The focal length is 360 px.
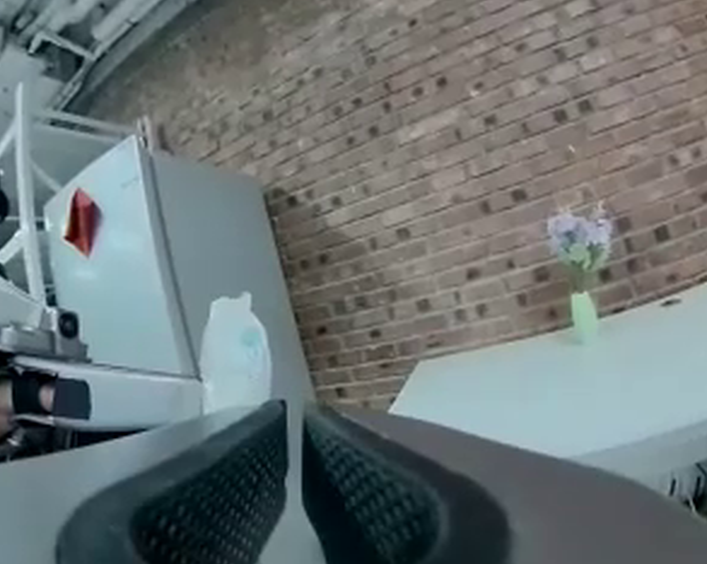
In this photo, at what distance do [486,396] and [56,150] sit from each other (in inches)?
68.74

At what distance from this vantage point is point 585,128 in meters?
1.00

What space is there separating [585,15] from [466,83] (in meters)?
0.47

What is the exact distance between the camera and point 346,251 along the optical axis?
130.9 centimetres

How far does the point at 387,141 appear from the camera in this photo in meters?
1.20

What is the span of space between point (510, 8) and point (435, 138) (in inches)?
20.92

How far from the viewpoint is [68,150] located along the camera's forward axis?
3.925 ft

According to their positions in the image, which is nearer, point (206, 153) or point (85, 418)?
point (85, 418)

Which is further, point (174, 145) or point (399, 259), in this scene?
point (174, 145)

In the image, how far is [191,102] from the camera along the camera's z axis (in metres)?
1.46

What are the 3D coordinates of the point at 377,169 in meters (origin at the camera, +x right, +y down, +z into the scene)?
(0.090, -0.384, 1.230)

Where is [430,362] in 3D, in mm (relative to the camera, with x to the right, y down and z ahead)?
(254, 267, 1226)

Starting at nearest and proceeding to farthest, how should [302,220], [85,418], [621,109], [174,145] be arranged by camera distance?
[85,418]
[621,109]
[302,220]
[174,145]

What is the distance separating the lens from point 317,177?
4.286 feet

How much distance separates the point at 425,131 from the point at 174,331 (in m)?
0.98

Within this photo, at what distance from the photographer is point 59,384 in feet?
0.54

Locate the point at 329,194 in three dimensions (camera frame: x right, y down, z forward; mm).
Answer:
(-84, -318, 1300)

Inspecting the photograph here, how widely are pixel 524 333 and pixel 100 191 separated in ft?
4.37

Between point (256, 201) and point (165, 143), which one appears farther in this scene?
point (165, 143)

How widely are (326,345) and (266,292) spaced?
0.33 m

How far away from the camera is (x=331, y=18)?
46.91 inches

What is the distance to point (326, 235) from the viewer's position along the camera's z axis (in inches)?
52.08

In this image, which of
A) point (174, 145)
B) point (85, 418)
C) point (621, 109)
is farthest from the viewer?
point (174, 145)
